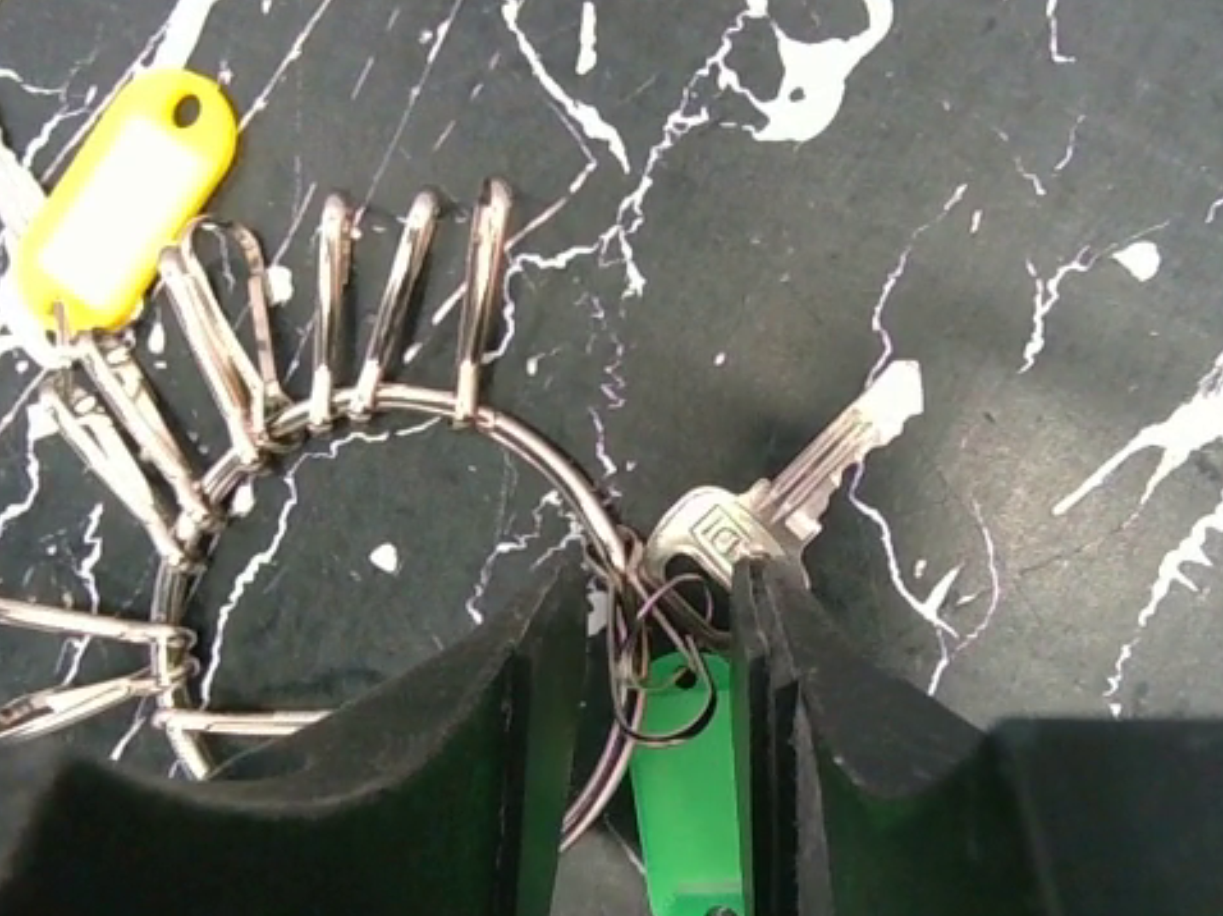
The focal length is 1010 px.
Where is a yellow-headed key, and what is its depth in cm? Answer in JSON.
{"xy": [159, 147], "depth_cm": 16.4}
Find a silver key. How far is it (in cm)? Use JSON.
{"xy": [717, 528], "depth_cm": 15.5}
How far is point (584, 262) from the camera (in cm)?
15.8
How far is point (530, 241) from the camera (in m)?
0.159
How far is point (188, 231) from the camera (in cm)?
15.5
